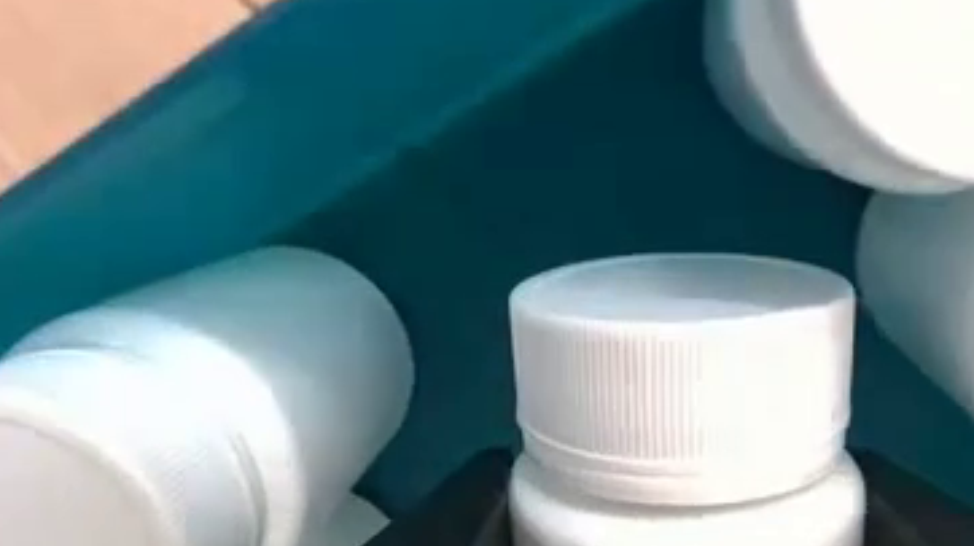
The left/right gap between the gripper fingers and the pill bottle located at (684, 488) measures 0.4 cm left.
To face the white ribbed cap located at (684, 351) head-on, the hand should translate 0.4 cm left and 2.9 cm up.
